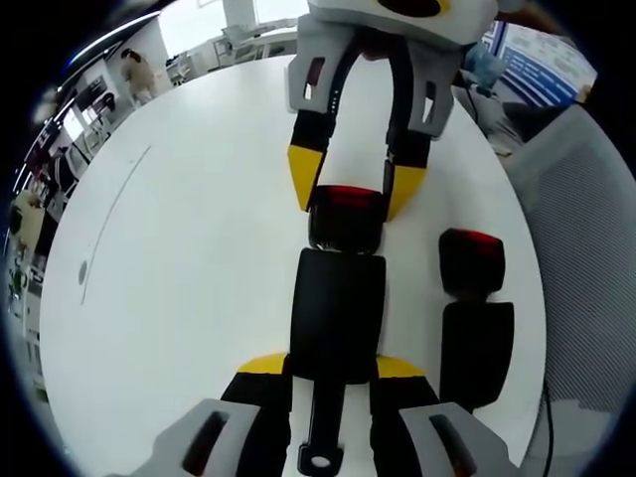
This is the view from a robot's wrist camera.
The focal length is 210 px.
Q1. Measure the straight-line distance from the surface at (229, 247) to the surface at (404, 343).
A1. Around 0.151 metres.

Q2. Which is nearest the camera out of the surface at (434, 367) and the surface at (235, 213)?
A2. The surface at (434, 367).

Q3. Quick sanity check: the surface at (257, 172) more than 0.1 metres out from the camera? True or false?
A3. True.

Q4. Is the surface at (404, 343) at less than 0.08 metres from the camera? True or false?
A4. False.

